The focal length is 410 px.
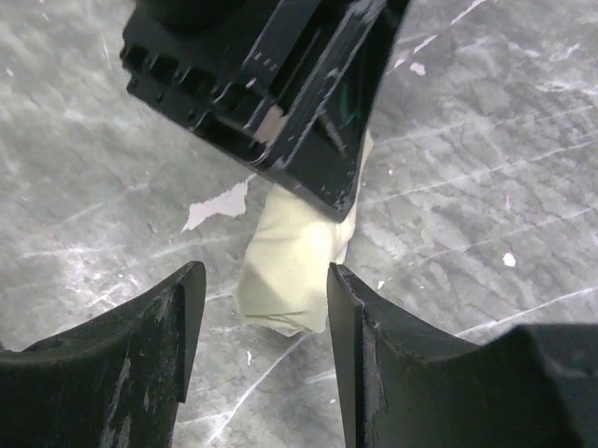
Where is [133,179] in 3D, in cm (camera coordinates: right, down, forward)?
(-8.5, -2.3, 20.3)

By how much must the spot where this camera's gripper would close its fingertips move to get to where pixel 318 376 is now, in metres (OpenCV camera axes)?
(0.021, 0.056, 0.049)

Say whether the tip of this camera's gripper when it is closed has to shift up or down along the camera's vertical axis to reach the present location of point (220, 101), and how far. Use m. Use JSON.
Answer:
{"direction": "up", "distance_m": 0.048}

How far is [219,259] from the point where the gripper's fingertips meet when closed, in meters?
0.060

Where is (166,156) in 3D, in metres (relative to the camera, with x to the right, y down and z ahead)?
(-0.068, -0.035, 0.206)

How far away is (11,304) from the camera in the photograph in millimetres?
192

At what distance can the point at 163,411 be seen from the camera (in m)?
0.107

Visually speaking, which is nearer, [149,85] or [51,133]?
[149,85]

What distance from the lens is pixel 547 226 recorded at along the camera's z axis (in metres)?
0.217

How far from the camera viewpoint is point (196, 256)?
0.660ft

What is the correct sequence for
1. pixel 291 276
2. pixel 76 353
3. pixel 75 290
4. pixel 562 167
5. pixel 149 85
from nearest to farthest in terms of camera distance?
pixel 76 353 → pixel 149 85 → pixel 291 276 → pixel 75 290 → pixel 562 167

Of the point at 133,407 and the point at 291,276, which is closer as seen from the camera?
the point at 133,407

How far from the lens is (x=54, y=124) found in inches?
8.03

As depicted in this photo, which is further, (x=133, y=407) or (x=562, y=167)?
(x=562, y=167)

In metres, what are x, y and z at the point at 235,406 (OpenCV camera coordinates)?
(-0.030, 0.088, 0.194)

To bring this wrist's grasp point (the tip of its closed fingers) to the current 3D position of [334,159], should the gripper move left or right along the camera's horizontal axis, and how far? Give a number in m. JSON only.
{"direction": "right", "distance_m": 0.025}

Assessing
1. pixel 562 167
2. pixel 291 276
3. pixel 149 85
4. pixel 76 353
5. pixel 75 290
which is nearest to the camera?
pixel 76 353

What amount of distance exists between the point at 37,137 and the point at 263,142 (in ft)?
0.523

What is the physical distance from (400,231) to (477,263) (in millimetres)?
43

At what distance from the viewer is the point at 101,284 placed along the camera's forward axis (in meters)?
0.196

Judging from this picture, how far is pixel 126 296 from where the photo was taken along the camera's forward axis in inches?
7.72

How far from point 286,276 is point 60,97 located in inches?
6.03

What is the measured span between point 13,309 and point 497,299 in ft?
0.793

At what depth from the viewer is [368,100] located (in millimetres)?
147

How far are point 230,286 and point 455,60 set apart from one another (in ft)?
0.564

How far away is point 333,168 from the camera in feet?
0.495

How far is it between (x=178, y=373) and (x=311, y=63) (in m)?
0.099
